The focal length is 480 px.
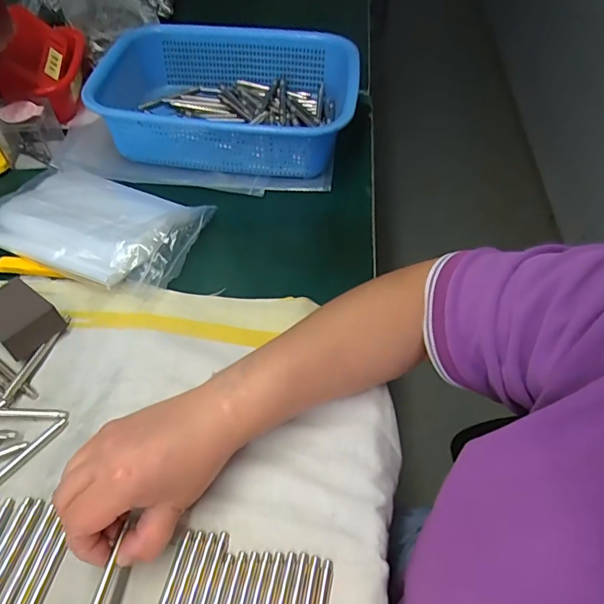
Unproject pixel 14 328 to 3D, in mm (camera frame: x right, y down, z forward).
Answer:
(-238, 23, 384)

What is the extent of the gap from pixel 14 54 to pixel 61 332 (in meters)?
0.445

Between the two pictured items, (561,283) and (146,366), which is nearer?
(561,283)

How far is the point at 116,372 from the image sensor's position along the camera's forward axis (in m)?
0.390

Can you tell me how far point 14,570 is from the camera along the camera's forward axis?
30.4 centimetres

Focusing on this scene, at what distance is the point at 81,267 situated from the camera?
436 mm

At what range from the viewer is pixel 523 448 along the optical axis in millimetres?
261

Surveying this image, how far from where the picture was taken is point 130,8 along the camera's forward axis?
2.441 feet

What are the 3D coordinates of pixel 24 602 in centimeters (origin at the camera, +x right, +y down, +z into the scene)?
(-18.1, 19.6, 29.0)

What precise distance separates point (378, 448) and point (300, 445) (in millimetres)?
60

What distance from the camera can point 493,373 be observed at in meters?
0.319

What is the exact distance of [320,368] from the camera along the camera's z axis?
13.22 inches

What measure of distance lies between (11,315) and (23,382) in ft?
0.189

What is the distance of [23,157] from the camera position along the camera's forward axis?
1.932 ft

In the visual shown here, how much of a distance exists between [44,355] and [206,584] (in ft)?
0.783

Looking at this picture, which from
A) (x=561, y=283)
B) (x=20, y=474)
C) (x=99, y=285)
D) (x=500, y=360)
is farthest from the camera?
(x=99, y=285)

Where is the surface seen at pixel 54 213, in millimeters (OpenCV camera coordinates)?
(-242, -85, 463)

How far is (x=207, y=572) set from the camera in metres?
0.301

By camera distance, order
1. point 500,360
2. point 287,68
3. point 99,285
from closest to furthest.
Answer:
point 500,360
point 99,285
point 287,68

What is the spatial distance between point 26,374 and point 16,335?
35 mm

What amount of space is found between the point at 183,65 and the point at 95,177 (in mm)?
220

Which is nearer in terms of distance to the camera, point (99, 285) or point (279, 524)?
point (279, 524)
